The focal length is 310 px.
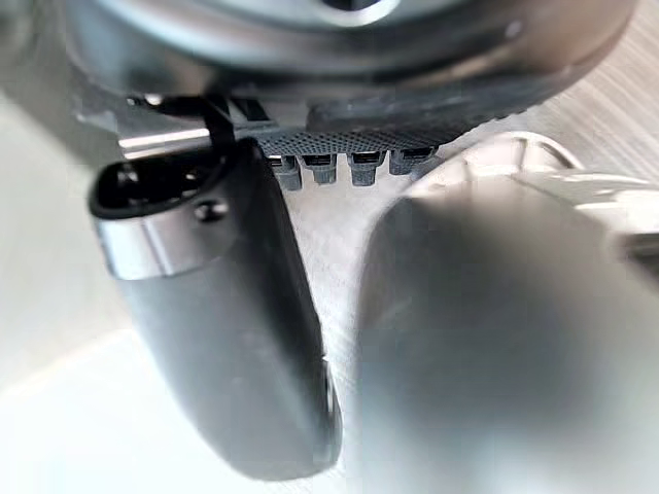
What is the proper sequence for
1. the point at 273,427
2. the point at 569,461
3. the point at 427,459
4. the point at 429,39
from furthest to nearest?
1. the point at 427,459
2. the point at 569,461
3. the point at 273,427
4. the point at 429,39

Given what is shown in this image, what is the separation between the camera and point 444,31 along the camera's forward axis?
0.044 metres

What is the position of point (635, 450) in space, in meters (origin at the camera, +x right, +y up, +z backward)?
(0.087, -0.057, -0.088)

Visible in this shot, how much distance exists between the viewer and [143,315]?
5.4cm

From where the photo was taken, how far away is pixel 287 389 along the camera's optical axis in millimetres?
69

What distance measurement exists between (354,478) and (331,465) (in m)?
0.083

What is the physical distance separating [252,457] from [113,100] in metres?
0.077

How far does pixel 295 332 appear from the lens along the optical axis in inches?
2.66

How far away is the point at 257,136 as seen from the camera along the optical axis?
71 millimetres

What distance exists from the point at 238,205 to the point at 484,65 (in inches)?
1.80

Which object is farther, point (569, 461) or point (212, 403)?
point (569, 461)

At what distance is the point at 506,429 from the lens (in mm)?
112

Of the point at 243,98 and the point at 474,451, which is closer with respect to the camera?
the point at 243,98

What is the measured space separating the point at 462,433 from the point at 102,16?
0.152 metres

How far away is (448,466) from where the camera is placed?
116 mm

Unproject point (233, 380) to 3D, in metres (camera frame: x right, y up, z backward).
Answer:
(-0.020, -0.025, -0.061)

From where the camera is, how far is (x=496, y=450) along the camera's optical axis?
0.354 ft

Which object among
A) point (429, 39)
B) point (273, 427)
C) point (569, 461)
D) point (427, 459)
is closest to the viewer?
point (429, 39)

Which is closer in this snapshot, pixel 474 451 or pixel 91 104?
pixel 91 104

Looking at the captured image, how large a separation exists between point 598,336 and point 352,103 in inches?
5.25

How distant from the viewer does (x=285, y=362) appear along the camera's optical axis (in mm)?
66

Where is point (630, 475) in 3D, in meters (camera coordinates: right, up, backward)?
(0.082, -0.062, -0.084)

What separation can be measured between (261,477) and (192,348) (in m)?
0.042
